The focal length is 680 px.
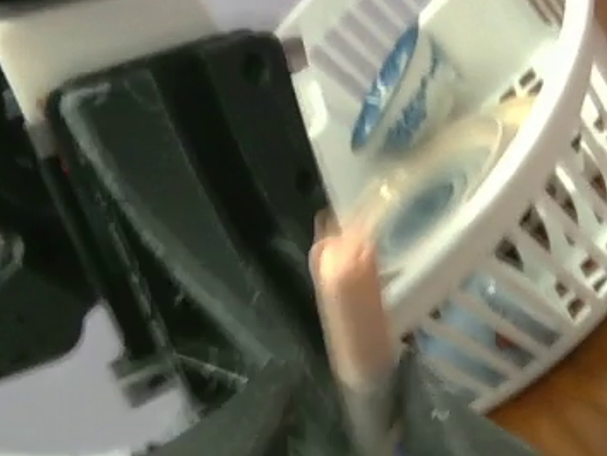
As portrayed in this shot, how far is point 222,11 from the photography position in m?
0.71

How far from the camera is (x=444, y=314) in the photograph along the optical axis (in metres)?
0.40

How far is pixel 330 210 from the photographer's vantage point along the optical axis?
0.592ft

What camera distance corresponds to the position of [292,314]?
168 millimetres

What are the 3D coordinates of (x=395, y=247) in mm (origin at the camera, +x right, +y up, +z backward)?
(71, -16, -517)

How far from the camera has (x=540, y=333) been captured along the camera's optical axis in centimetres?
38.9

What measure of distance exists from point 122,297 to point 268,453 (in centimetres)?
10.9

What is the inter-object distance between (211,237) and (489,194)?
0.586 feet

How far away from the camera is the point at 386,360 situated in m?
0.12

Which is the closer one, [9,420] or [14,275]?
[14,275]

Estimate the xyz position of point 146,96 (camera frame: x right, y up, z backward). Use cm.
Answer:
(-3.7, 3.1, -16.8)

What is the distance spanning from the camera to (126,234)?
0.18m

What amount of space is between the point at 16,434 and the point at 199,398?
58.8 centimetres

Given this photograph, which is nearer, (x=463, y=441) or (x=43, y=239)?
(x=463, y=441)

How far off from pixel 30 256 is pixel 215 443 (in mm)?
195

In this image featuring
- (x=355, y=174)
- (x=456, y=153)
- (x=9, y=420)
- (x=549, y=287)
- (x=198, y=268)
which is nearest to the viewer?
(x=198, y=268)

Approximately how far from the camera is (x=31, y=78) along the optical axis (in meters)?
0.18

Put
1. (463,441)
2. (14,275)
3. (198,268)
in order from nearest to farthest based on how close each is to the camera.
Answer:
(463,441)
(198,268)
(14,275)

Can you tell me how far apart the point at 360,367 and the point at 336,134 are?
51.7 cm

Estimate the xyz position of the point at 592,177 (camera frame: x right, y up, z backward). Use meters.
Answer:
(0.171, 0.030, -0.391)

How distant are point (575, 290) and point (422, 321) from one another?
9.5 centimetres

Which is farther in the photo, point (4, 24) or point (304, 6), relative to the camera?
point (304, 6)

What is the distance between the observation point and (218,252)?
16.4cm
